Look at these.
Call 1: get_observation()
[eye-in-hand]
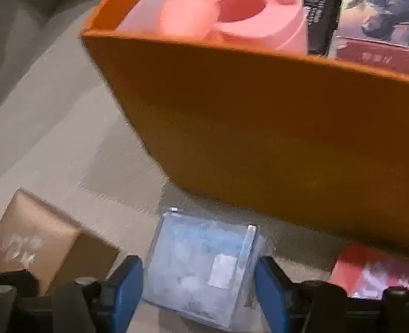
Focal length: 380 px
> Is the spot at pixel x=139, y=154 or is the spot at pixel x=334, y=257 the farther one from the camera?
The spot at pixel x=139, y=154 is the farther one.
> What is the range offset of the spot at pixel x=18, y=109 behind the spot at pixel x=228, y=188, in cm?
That's about 13.0 cm.
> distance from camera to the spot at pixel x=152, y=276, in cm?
About 13.4 cm from the camera.
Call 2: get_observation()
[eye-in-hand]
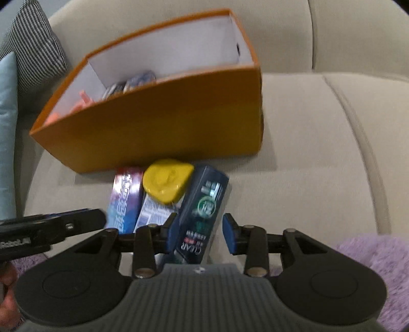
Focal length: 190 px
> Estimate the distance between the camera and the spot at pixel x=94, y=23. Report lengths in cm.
Somewhere near 24.0 cm.
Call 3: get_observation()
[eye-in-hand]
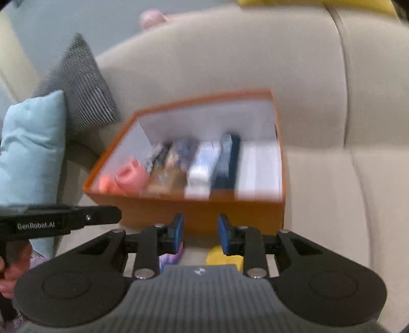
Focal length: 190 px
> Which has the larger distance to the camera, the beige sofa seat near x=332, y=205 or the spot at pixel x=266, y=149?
It would be the spot at pixel x=266, y=149.
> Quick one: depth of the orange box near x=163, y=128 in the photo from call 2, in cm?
Looks like 16.8 cm.
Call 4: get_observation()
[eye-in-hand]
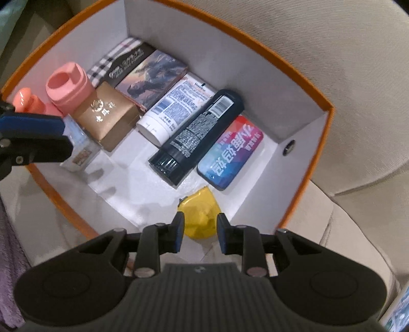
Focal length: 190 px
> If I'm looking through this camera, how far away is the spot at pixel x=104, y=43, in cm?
Looks like 20.2 cm.
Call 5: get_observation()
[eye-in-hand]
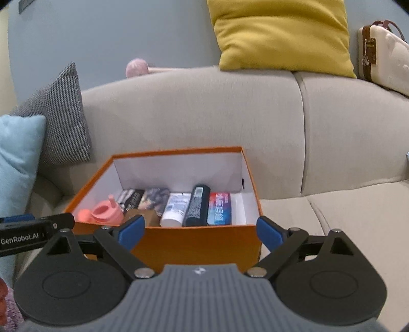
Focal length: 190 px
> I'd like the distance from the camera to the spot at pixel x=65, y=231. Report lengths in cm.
Maybe 7.3 cm.
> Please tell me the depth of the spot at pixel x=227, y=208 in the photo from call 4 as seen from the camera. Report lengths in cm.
I'd say 21.6 cm.
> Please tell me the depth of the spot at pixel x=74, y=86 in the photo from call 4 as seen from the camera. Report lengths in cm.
It's about 16.2 cm away.
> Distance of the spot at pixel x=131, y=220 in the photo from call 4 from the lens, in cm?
20.1 cm.
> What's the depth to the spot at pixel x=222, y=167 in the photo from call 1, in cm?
18.0 cm.
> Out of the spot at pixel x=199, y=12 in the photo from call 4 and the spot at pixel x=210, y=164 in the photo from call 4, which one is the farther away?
The spot at pixel x=210, y=164 in the photo from call 4 lies farther out.
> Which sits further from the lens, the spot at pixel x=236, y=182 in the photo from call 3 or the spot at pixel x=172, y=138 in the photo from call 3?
Probably the spot at pixel x=172, y=138 in the photo from call 3.
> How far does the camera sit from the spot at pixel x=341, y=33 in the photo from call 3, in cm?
Approximately 20.0 cm.
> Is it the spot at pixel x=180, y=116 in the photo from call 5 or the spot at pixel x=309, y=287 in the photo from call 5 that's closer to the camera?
It's the spot at pixel x=309, y=287 in the photo from call 5.
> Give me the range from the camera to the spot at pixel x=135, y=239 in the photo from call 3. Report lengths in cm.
The depth is 8.4 cm.
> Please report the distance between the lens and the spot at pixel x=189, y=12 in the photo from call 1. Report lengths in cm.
Depth: 18.1 cm.
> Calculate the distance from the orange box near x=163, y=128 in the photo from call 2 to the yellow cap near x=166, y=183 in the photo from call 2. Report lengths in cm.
~5.5 cm
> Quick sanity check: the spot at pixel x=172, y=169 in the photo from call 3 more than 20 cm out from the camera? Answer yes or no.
yes
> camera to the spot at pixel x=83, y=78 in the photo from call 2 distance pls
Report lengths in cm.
Somewhere near 28.1 cm.
